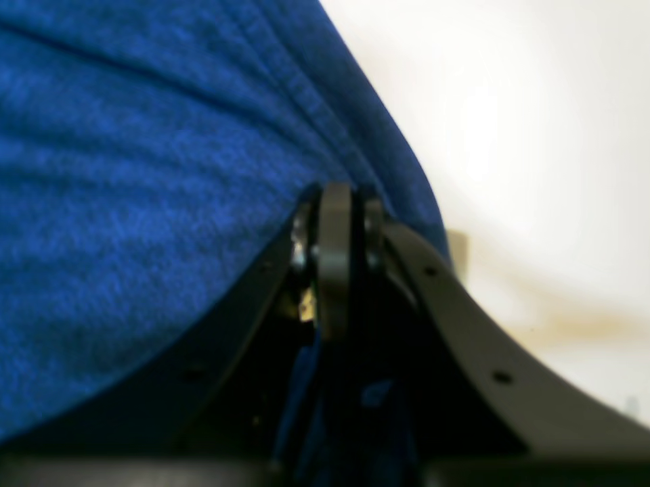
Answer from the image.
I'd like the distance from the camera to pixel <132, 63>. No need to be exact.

11 centimeters

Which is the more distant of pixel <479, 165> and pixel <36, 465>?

Pixel <479, 165>

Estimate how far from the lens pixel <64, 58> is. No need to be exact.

11 centimeters

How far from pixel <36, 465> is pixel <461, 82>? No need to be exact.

13 centimeters

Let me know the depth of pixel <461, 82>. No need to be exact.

12 centimeters

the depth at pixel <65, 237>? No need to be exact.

11 centimeters

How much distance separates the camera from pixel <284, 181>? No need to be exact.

11 centimeters

